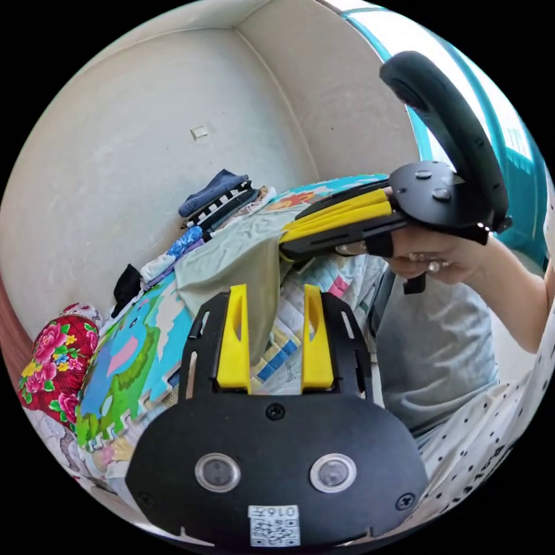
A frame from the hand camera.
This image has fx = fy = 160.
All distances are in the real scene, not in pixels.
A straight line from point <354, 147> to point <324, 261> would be 2.069 m long.
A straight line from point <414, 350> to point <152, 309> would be 0.900 m long.
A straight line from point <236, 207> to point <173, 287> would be 0.684 m long.
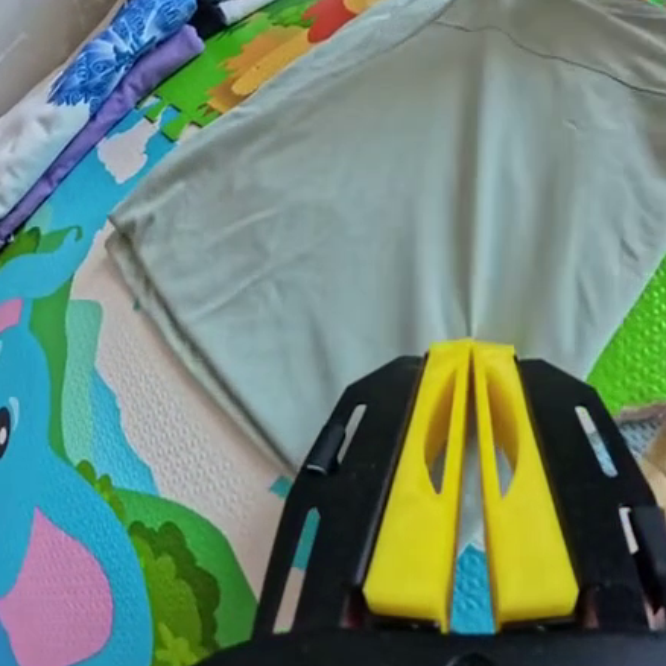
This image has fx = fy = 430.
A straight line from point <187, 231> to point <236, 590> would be 0.290 m long.
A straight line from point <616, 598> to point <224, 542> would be 0.272 m long.
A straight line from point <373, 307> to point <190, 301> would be 0.161 m long.
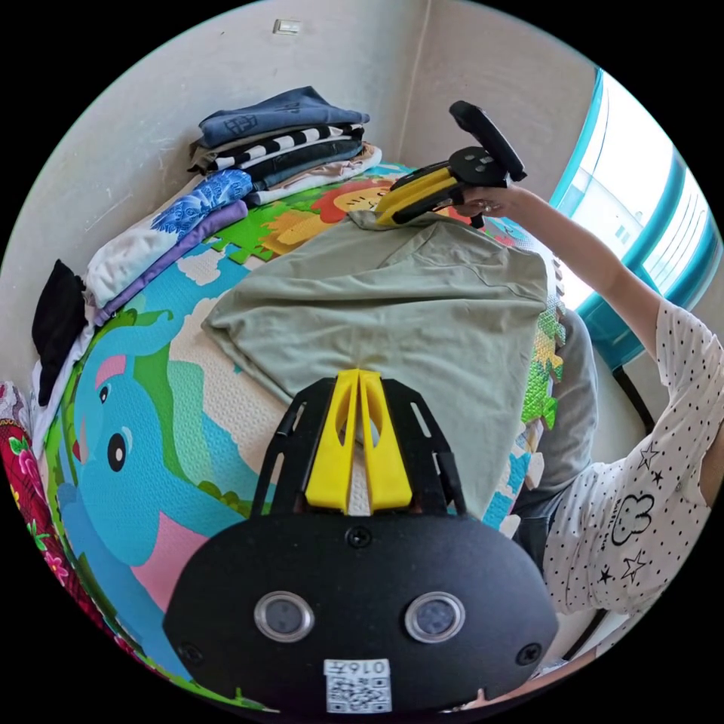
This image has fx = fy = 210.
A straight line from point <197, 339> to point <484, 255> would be 0.573 m long.
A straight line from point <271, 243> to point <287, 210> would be 0.181 m long.
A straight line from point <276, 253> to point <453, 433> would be 0.437 m long.
